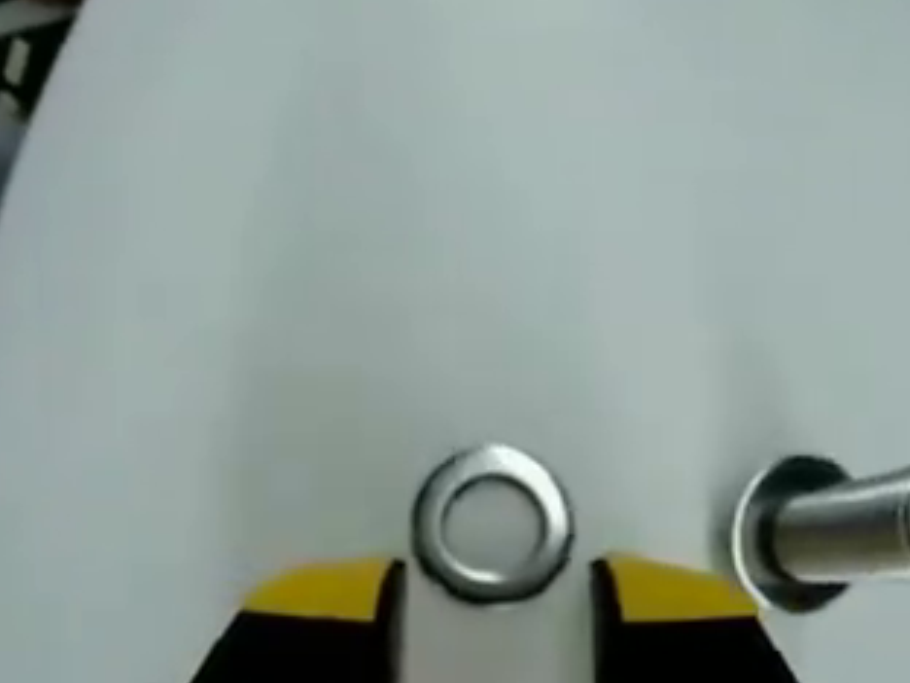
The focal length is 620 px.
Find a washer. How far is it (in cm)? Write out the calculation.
Location: (485, 465)
Endpoints: (415, 523), (573, 523)
Apparent span = 573 - 415 = 158 px
Actual span ≈ 3.5 cm
Depth = focal length * actual span / apparent span = 620 * 3.5 / 158 = 13.7 cm
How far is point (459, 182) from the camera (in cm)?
16.8
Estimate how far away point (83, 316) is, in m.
0.155
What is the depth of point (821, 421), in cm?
13.8
